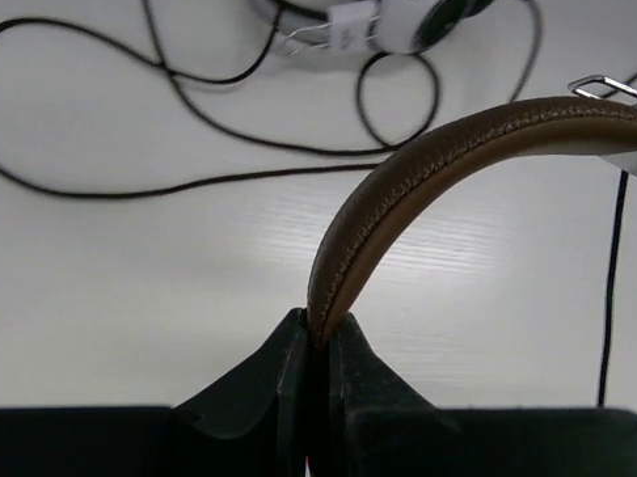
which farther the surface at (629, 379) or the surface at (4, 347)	the surface at (629, 379)
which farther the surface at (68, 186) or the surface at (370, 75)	the surface at (370, 75)
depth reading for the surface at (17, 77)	373 mm
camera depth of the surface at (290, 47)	419 mm
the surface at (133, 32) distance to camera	396 mm
